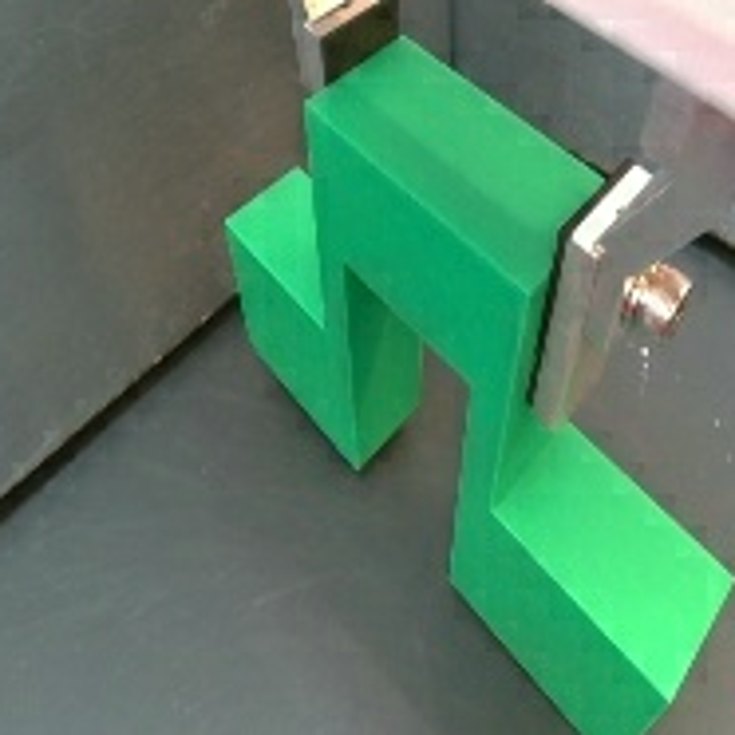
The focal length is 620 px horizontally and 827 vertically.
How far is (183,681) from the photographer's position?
183 millimetres

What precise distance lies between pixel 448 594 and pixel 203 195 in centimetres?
15.2

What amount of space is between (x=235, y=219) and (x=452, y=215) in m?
0.114

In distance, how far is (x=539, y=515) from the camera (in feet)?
0.525

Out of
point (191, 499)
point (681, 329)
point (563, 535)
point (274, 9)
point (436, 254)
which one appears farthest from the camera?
point (274, 9)

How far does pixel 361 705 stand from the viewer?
0.571 feet

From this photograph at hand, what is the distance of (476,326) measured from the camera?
0.438 feet

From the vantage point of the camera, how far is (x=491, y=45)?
31.7 centimetres

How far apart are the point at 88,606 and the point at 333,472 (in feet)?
0.275

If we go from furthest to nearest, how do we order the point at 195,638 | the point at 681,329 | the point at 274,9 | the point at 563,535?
1. the point at 274,9
2. the point at 681,329
3. the point at 195,638
4. the point at 563,535

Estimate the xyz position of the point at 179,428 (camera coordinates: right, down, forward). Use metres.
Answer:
(-0.069, 0.017, 0.233)

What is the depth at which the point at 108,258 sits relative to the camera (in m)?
0.234

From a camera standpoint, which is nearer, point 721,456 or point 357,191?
point 357,191

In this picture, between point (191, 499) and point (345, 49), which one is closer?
point (345, 49)

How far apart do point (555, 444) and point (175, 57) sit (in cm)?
18.5

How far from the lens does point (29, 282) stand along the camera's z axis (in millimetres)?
221

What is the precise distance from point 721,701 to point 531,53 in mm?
234

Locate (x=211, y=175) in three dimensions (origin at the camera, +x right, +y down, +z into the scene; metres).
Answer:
(-0.062, -0.057, 0.256)

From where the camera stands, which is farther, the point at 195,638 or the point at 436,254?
the point at 195,638

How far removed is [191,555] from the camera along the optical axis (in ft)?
0.672

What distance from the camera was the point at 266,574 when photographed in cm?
19.9

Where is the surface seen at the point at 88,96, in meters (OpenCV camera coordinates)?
(-0.101, -0.074, 0.235)

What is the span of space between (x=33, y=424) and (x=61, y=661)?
0.063 metres
